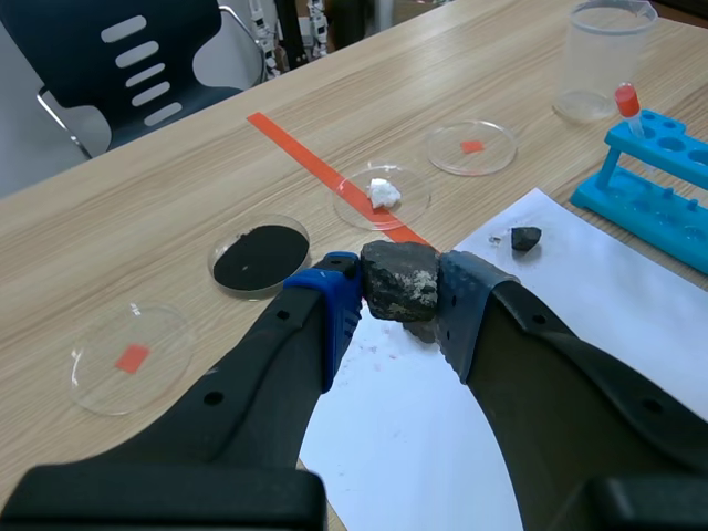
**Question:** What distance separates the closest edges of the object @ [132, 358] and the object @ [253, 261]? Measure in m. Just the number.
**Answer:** 0.070

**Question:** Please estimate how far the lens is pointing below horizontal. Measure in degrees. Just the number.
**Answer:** 49

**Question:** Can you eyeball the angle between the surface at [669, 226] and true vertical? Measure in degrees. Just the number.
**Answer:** 82

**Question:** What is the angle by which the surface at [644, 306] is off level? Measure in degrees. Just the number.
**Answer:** 1

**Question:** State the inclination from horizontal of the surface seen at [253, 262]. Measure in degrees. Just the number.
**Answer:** 3

